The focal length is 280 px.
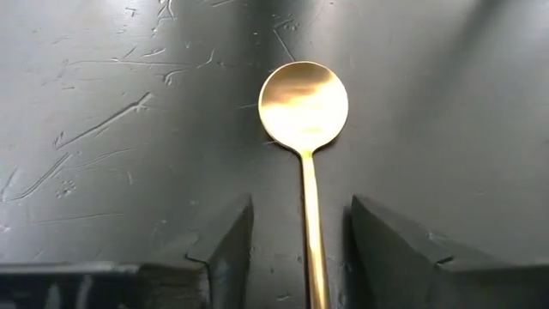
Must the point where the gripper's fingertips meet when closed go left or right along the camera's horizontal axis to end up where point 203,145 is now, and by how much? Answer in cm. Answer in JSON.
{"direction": "left", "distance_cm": 4.0}

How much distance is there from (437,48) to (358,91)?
0.054m

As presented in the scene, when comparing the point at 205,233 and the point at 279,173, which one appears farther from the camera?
the point at 279,173

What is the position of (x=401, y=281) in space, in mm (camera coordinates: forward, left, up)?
(68, -31, -31)

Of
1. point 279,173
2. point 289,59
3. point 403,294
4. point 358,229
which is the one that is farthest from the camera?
point 289,59

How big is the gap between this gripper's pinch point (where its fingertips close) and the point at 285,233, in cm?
1.3

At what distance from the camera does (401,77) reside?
13.6cm

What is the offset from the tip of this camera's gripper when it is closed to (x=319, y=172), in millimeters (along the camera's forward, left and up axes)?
(6, -7, 13)

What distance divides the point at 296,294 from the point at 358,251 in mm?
27

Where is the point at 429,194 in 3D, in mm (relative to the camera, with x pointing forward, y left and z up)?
(109, -60, -15)

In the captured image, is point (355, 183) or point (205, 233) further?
point (355, 183)

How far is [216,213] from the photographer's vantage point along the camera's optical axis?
100 millimetres

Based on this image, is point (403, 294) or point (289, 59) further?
point (289, 59)

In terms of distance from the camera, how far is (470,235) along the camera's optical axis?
10.3cm

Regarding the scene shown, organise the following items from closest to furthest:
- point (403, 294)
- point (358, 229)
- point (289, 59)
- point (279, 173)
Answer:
point (403, 294)
point (358, 229)
point (279, 173)
point (289, 59)

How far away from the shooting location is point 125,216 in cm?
9.9

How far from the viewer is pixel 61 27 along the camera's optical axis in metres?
0.139

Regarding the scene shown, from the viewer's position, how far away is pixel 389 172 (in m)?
0.114

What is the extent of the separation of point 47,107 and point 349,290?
0.141 metres

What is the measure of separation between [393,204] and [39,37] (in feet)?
0.592

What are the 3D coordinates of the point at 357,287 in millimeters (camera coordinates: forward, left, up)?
(97, -28, -45)

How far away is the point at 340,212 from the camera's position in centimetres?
10.8

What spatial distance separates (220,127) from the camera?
0.119 metres

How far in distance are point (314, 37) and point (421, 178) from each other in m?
0.088

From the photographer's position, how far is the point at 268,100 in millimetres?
125

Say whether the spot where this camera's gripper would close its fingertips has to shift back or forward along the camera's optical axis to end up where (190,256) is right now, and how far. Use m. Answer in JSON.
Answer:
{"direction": "back", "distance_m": 0.048}

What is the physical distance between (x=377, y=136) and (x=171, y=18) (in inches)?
4.84
